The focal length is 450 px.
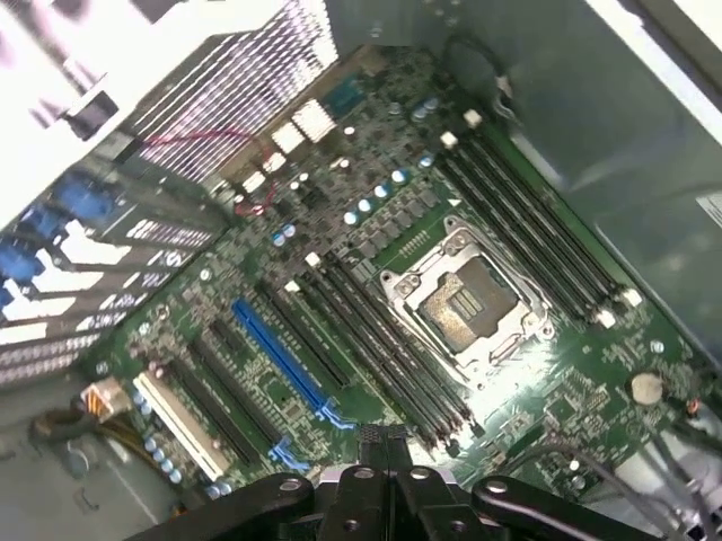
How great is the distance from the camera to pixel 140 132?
0.568ft

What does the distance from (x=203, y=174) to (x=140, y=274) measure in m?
0.071

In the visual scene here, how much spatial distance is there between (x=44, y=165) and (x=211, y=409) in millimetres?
195

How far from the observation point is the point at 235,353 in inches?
11.93

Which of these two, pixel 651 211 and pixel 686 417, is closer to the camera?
pixel 651 211

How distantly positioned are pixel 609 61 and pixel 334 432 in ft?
0.831

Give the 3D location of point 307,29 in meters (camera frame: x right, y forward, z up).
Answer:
(-0.026, 0.216, 0.120)

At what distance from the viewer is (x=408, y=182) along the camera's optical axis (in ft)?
0.968

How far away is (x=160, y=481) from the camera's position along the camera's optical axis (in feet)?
0.983

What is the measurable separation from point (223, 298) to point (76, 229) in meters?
0.117

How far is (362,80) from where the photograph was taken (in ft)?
0.965

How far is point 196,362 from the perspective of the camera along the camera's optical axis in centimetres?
30.6

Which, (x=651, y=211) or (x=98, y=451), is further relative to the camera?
(x=98, y=451)

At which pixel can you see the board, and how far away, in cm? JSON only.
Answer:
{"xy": [372, 292], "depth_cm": 29.1}

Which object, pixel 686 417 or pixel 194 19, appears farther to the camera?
pixel 686 417

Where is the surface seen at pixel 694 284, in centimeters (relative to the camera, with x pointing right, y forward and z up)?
(17.6, 23.1, -0.5)

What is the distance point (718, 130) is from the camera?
5.49 inches

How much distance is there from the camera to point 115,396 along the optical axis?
0.976ft
